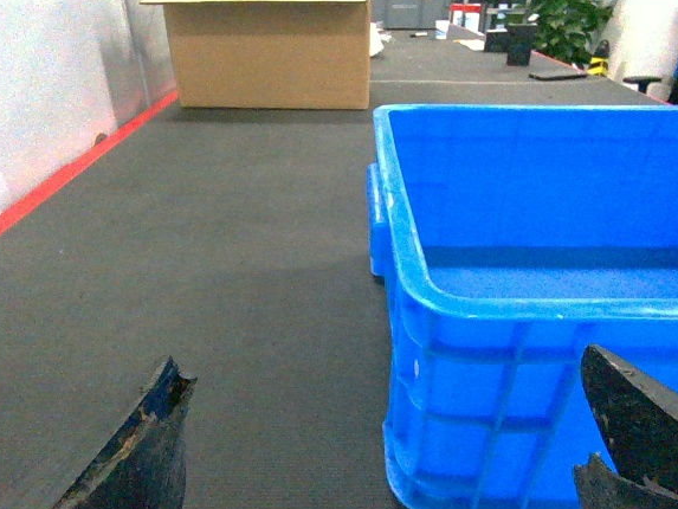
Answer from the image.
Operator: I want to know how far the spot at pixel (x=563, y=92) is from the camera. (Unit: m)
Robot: 1.326 m
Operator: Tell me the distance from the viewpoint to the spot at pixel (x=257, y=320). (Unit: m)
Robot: 0.459 m
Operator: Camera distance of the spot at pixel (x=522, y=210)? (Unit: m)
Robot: 0.523 m
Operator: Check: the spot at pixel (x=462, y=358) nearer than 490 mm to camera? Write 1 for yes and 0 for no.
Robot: 1
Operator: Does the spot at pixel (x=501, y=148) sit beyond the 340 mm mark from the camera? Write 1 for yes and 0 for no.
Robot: 1
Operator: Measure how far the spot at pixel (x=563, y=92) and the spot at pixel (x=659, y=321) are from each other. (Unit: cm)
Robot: 132.0 cm
